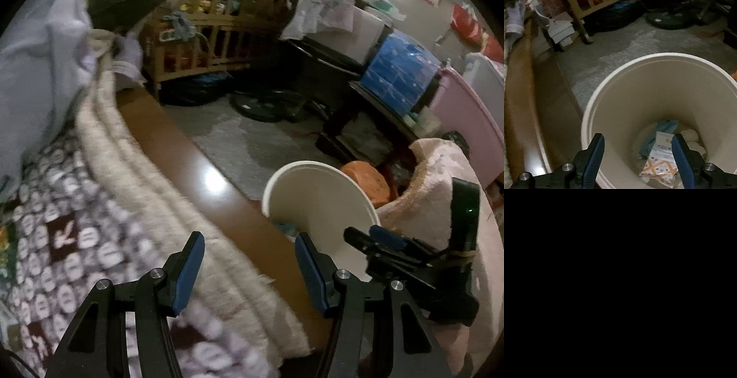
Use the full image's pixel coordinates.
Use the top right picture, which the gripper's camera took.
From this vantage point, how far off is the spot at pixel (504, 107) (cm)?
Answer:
The camera is 19.8cm from the spot at pixel (504, 107).
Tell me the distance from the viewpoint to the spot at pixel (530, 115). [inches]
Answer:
About 6.7in.
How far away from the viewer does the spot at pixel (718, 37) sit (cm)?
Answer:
75.8cm from the camera.
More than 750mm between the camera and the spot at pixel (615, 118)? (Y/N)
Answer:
N
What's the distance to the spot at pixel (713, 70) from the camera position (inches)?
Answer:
The spot at pixel (713, 70) sits about 9.1in away.
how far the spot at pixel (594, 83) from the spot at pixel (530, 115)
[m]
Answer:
They're about 0.633m apart.
